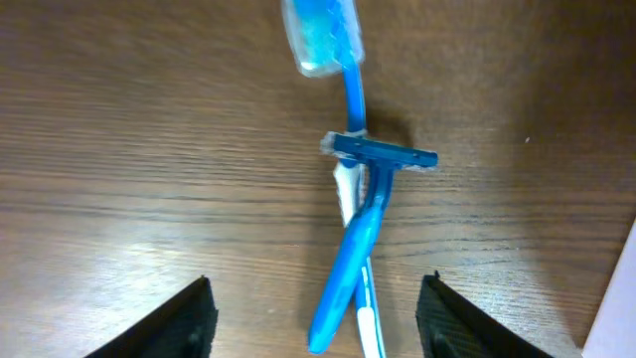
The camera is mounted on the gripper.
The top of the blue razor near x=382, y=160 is 2.3 cm above the tabletop.
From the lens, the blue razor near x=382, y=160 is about 12.0 cm away.
